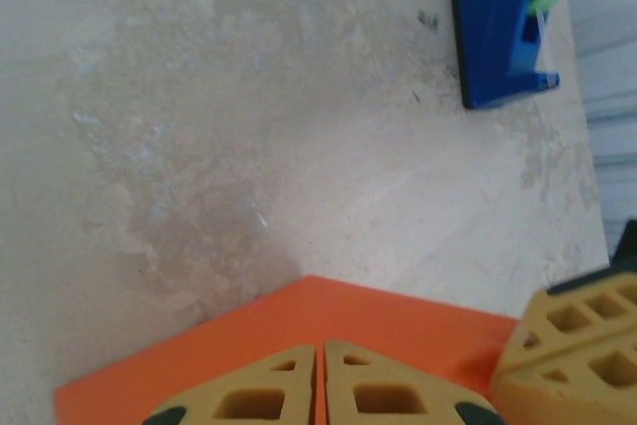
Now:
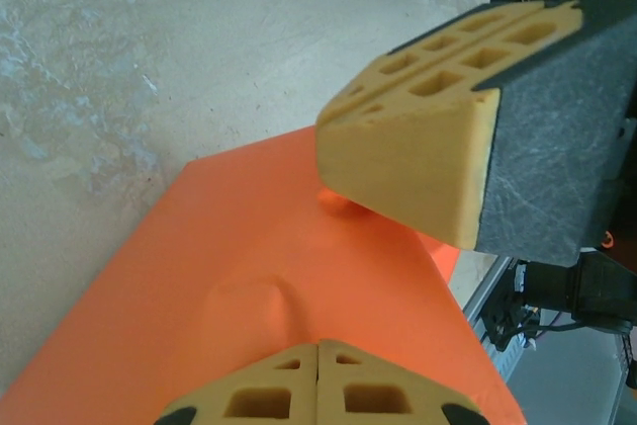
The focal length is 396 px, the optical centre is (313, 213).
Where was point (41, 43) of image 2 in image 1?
[184, 189]
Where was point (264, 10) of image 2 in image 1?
[364, 148]
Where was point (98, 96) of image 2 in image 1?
[220, 234]
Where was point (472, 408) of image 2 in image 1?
on the gripper
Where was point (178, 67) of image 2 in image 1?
[287, 204]
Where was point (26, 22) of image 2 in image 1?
[176, 172]
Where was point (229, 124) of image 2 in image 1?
[321, 255]
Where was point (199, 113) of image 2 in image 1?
[299, 246]
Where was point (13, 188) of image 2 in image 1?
[141, 320]
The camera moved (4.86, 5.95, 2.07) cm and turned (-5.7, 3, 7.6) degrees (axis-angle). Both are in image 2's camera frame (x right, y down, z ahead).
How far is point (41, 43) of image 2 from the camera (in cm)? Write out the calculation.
Match in image 1: (184, 189)
Lens distortion: small
With the camera's turn undone = (184, 189) rotated by (5.7, -3, -7.6) degrees = (155, 168)
Disparity in y = 168 - 43 = 125 px
Pixels from centre = 168 - 213 = -45 px
Depth = (focal length × move down - pixels from centre × move ahead) / disparity = (396 × 5.95 - (-45) × 2.07) / 125 = (2356.2 - (-93.15)) / 125 = 2449.35 / 125 = 19.6 cm
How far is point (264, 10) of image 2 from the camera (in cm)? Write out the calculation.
Match in image 1: (364, 148)
Lens distortion: small
With the camera's turn undone = (364, 148) rotated by (5.7, -3, -7.6) degrees = (332, 102)
Disparity in y = 102 - 10 = 92 px
Pixels from centre = 102 - 213 = -111 px
Depth = (focal length × move down - pixels from centre × move ahead) / disparity = (396 × 5.95 - (-111) × 2.07) / 92 = (2356.2 - (-229.77)) / 92 = 2585.97 / 92 = 28.1 cm
